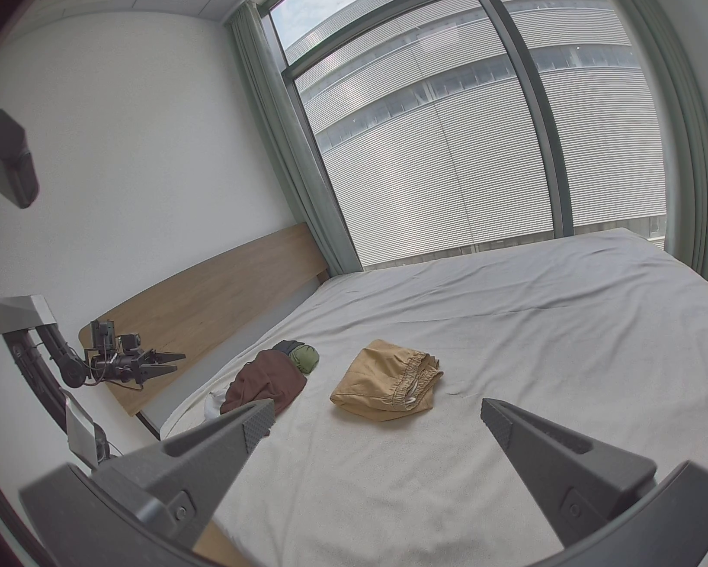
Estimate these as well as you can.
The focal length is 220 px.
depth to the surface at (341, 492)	319 mm
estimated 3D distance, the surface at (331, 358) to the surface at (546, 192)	1423 mm
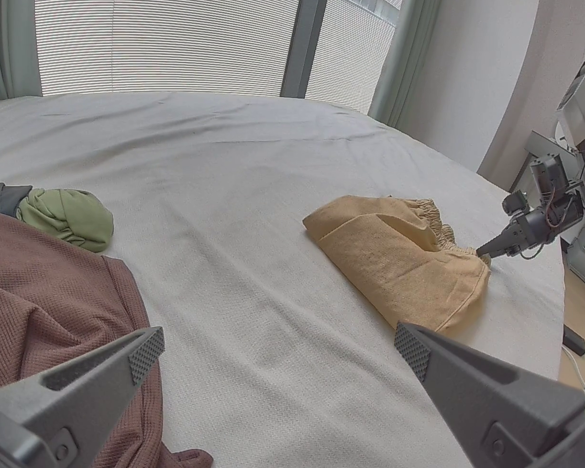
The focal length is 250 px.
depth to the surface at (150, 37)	792 mm
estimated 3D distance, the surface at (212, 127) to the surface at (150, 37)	734 mm
